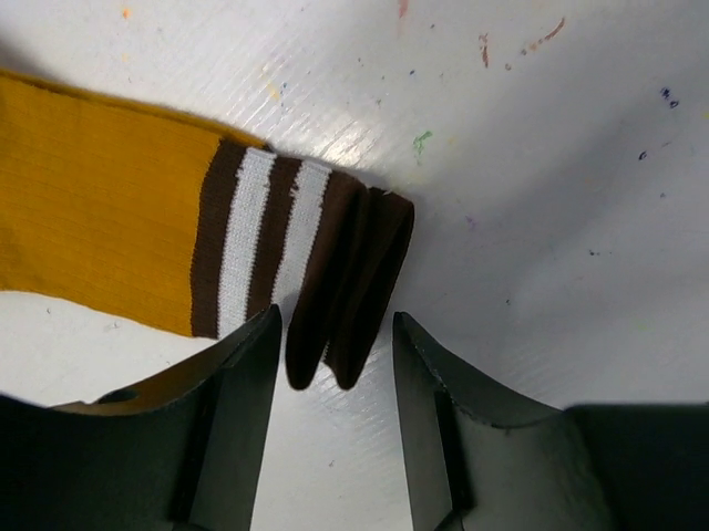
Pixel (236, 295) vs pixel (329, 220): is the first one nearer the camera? no
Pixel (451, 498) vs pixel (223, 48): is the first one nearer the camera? yes
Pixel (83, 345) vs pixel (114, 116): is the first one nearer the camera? no
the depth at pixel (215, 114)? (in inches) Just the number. 5.8
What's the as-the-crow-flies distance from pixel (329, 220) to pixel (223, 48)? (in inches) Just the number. 2.6
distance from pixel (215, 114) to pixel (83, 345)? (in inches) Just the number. 4.7
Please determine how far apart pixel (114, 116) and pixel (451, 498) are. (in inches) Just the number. 6.2
